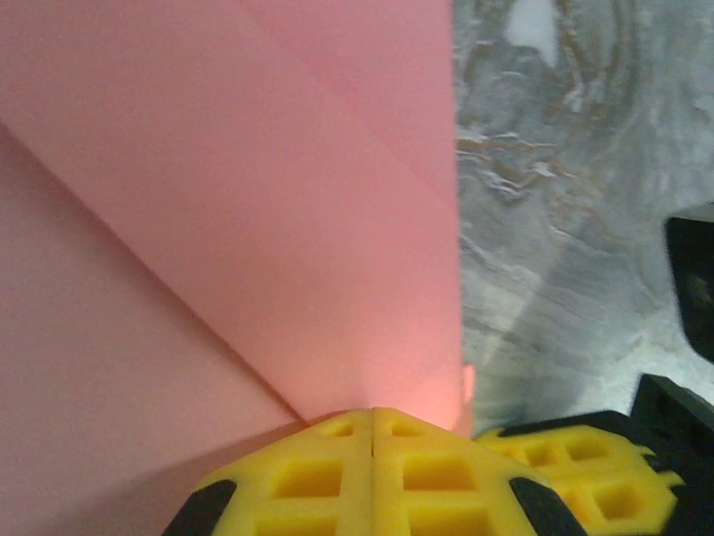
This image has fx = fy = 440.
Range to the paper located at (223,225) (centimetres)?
It's roughly 7.1 cm from the lens.
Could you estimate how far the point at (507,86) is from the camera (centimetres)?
The depth is 10.5 cm.
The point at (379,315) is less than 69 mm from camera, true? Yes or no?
No.
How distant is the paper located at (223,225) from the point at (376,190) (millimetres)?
My estimate is 32 mm.
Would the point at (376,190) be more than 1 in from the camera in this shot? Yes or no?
Yes.
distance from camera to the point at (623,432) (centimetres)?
Close to 12.1 cm.
